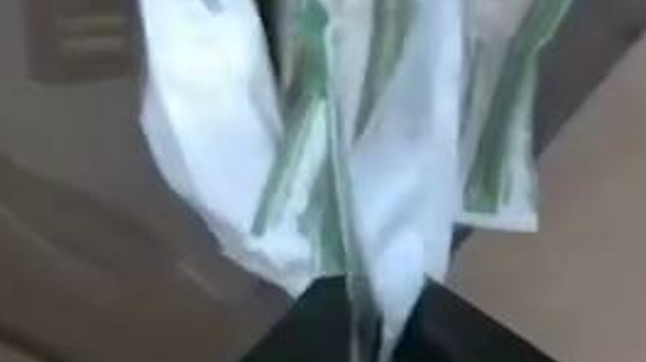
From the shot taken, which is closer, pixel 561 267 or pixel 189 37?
pixel 189 37

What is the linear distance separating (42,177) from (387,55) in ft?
0.253

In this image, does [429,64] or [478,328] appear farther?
[429,64]

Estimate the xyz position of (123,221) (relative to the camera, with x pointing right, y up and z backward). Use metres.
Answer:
(-0.040, -0.008, -0.156)

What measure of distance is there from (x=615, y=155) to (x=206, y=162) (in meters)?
0.084

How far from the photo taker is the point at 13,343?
16.7 centimetres

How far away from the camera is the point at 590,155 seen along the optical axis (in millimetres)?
158

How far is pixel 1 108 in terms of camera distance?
144 mm

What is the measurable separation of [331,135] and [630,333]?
10.2 cm

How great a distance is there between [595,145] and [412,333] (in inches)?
3.23

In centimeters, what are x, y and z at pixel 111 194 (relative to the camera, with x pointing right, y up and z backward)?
(-4.2, -0.3, -15.3)

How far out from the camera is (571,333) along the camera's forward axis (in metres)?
0.177

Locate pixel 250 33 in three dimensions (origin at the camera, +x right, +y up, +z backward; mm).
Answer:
(-11, 22, -117)

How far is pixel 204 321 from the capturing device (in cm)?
16.8

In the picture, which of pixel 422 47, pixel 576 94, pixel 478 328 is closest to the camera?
pixel 478 328

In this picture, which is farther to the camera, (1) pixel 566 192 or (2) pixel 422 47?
(1) pixel 566 192

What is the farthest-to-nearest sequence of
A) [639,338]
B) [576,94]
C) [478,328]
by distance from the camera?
[639,338], [576,94], [478,328]

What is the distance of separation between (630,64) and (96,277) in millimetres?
112

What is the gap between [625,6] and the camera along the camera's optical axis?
0.145 meters

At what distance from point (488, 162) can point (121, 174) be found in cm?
6.9

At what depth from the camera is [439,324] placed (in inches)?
3.41

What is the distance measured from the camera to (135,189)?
153 mm

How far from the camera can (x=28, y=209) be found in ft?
0.503
